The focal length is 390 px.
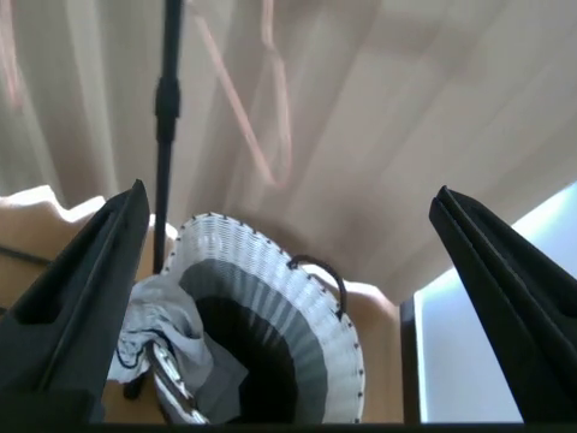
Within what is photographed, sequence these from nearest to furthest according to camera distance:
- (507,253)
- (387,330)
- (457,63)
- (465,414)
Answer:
(507,253) < (457,63) < (465,414) < (387,330)

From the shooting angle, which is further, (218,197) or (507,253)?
(218,197)

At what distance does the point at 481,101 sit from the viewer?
30.00 inches

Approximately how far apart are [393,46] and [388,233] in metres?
0.560

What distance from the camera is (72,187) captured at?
105.6 cm

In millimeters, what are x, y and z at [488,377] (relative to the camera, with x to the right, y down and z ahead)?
(461, 371, 929)

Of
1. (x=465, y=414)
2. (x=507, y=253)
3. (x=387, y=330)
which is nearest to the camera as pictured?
(x=507, y=253)

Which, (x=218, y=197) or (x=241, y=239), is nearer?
(x=241, y=239)

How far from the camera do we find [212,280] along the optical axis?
3.051ft

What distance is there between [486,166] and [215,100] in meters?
0.602

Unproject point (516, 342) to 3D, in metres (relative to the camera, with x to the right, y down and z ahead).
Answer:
(0.075, 0.041, 0.132)

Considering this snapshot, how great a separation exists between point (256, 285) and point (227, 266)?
81mm

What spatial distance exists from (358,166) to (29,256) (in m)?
0.892

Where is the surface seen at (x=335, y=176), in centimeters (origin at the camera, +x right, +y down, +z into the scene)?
(11.7, -10.1, 99.1)

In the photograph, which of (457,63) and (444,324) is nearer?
(457,63)

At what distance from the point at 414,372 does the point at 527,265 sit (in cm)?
112.5

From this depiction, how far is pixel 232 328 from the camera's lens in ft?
3.334

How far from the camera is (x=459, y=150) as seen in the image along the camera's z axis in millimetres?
868

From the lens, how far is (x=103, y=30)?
27.28 inches

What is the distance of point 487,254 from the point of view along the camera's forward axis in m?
0.154

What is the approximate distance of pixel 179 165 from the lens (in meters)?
0.980

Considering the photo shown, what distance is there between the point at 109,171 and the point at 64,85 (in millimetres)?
291

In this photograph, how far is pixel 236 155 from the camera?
0.936 meters
